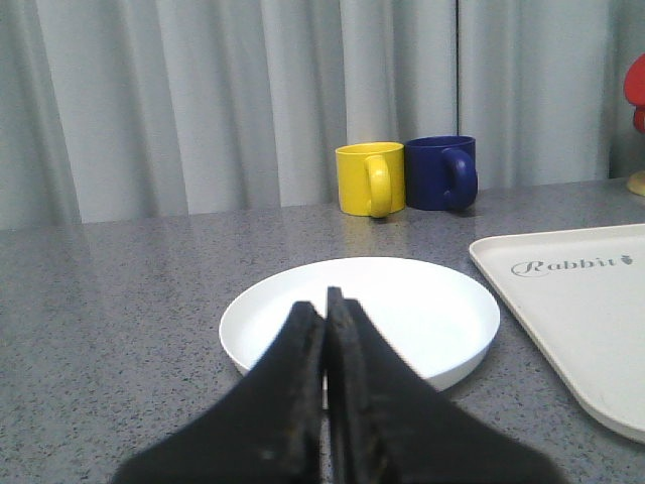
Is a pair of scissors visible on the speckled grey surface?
No, there is none.

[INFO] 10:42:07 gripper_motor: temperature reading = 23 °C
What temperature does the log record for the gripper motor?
23 °C

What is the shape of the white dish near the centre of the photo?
The white dish is round.

The point at (349, 358) from the round shallow white plate near (413, 314), distance? Reply in plain English.
From the point at (349, 358) to the round shallow white plate near (413, 314) it is 280 mm.

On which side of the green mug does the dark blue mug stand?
The mug beside the dark blue one is yellow rather than green, and the dark blue mug stands to its right.

